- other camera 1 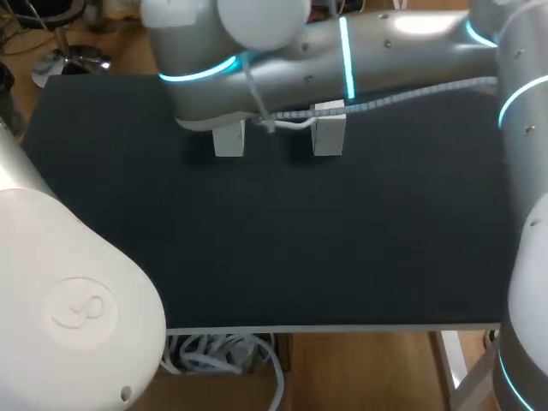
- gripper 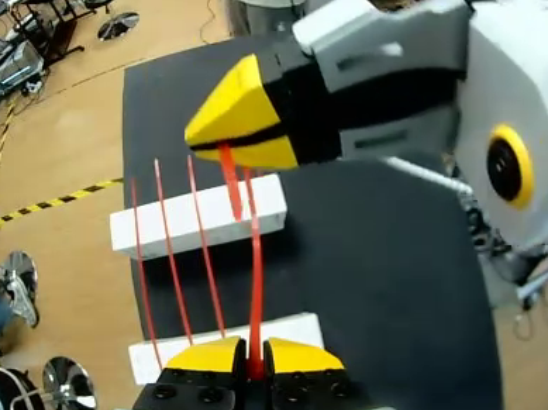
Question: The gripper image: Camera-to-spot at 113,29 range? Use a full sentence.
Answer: The spot at 113,29 appears at a camera distance of 181.2 cm.

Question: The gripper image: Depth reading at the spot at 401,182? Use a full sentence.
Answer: The spot at 401,182 appears at a camera distance of 57.7 cm.

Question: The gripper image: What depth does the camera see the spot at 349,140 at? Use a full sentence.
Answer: The spot at 349,140 lies at roughly 12.8 cm from the camera.

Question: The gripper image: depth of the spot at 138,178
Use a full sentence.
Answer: The scene depth at the spot at 138,178 is 57.3 cm.

